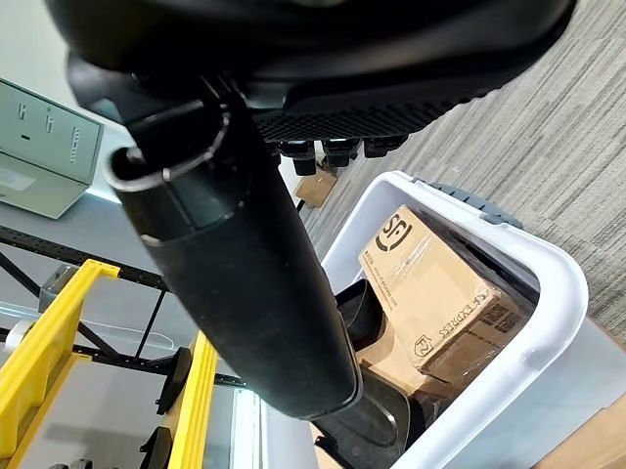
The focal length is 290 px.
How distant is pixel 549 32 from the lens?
0.154ft

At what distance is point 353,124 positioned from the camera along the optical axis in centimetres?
7.0

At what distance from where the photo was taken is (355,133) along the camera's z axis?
76 mm

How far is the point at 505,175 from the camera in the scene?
0.862 meters

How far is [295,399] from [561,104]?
1059 mm

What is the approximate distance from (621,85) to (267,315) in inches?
40.49

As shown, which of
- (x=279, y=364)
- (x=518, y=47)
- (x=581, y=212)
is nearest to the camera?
(x=518, y=47)

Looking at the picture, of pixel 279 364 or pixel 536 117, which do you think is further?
pixel 536 117

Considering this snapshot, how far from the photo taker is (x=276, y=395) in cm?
7.7

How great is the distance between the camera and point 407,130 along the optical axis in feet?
0.246

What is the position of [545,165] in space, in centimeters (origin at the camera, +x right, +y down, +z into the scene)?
(60.7, -20.4, 77.3)

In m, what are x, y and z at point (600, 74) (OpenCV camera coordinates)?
(0.716, -0.422, 0.724)

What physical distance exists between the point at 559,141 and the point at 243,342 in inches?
39.09

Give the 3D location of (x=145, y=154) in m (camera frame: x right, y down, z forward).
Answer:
(-0.030, -0.016, 0.053)

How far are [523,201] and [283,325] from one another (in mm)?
926

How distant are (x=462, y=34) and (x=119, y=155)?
0.207ft

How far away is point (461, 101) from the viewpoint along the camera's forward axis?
6.1 cm

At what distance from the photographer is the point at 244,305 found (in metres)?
0.064

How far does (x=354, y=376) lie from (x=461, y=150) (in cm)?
116.5

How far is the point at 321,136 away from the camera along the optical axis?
0.251 feet

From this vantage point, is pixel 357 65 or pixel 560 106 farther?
pixel 560 106

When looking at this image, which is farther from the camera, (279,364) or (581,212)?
(581,212)

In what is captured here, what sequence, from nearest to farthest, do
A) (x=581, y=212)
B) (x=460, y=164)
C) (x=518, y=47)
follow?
1. (x=518, y=47)
2. (x=581, y=212)
3. (x=460, y=164)
